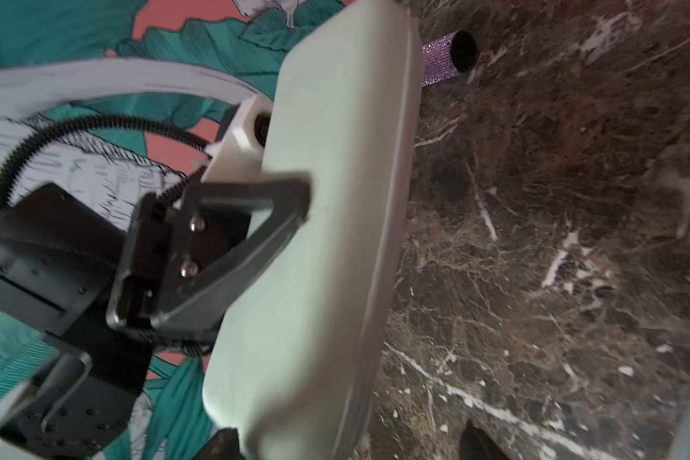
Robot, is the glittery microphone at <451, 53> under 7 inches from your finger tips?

No.

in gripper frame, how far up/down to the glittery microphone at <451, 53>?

4.7 inches up.

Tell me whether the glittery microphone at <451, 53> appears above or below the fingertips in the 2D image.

Above.

